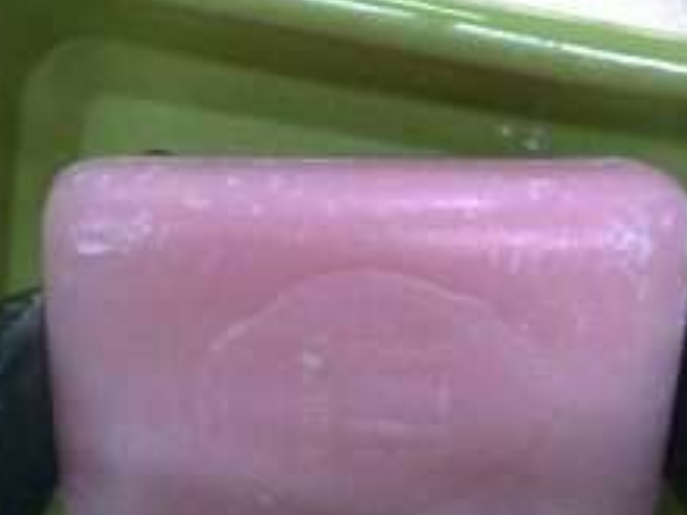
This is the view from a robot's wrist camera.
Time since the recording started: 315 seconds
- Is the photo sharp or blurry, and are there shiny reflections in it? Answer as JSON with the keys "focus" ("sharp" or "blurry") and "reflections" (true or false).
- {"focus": "blurry", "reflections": true}
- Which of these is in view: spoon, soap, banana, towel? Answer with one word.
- Soap
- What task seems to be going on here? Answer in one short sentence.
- A gripper seems to be holding a bar of soap over a tray, either picking it up or putting it down.
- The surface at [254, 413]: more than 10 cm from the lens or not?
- nope
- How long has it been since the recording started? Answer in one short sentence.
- It has been 315 seconds since the recording started.
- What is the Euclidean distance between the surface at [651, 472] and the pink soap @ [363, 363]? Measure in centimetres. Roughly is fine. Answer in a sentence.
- Taking depth into account, the surface at [651, 472] and the pink soap @ [363, 363] are 4 cm apart.
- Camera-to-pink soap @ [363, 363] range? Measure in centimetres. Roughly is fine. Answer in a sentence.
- Seen from the camera, the pink soap @ [363, 363] lies at a depth of 7 cm.
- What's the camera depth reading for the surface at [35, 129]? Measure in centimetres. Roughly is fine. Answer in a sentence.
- The surface at [35, 129] has a depth from the camera of 10 cm.
